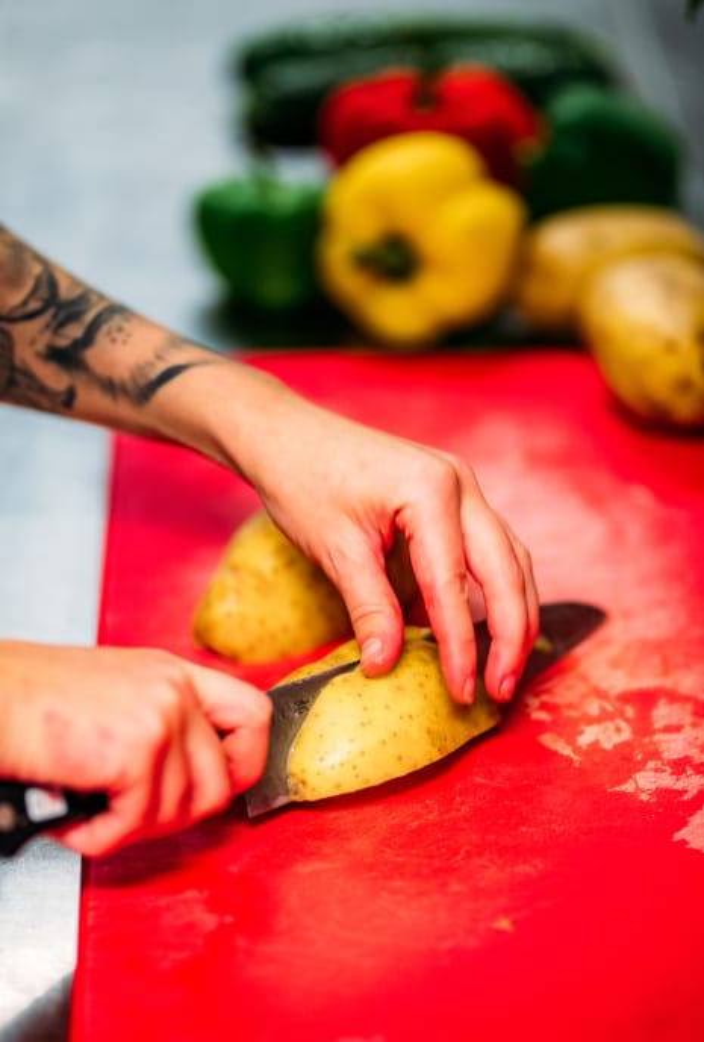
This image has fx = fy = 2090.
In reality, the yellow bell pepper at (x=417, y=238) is 103 millimeters wide.
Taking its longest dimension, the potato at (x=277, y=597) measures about 89 millimeters.
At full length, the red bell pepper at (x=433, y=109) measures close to 124 millimeters.
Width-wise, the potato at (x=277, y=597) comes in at 60 millimeters.
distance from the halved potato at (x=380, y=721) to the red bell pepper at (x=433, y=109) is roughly 516 millimeters
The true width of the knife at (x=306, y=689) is 46 millimeters.
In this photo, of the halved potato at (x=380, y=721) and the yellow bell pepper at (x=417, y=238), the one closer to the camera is the halved potato.
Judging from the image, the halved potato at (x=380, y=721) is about 77 millimeters long.
